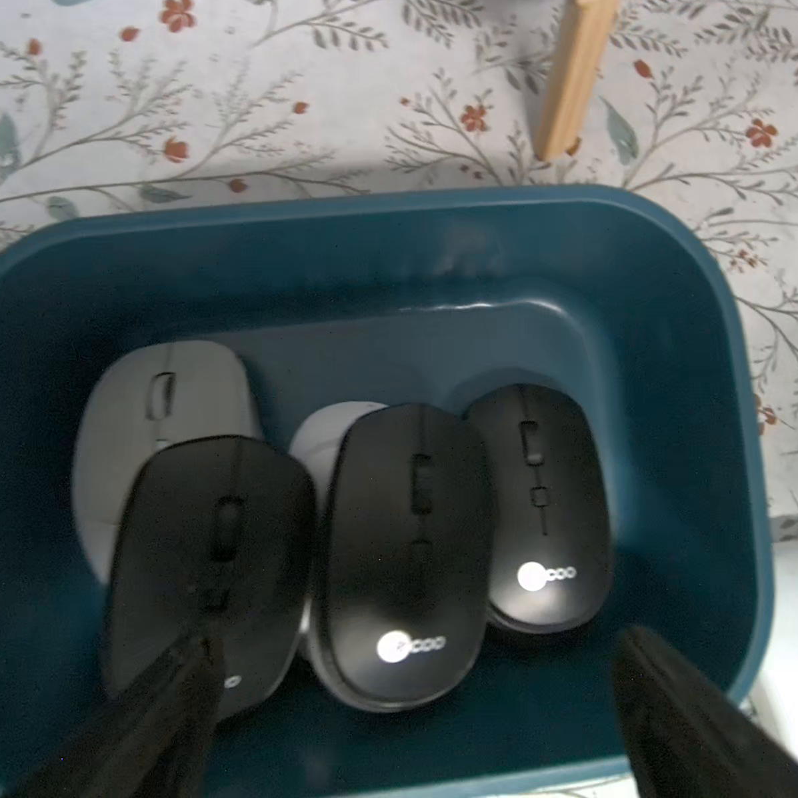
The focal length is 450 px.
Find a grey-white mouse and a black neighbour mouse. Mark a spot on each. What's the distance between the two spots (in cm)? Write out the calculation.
Grey-white mouse: pixel (173, 393), depth ≈ 16.5 cm
Black neighbour mouse: pixel (213, 549), depth ≈ 12.9 cm
Offset in the image plane ≈ 5.2 cm
Depth offset = 16.5 − 12.9 = 3.6 cm
Straight-line distance = √(offset in the image plane² + depth offset²) = √(5.2² + 3.6²) = 6.3 cm
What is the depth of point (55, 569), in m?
0.165
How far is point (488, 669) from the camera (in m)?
0.157
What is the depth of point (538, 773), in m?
0.118
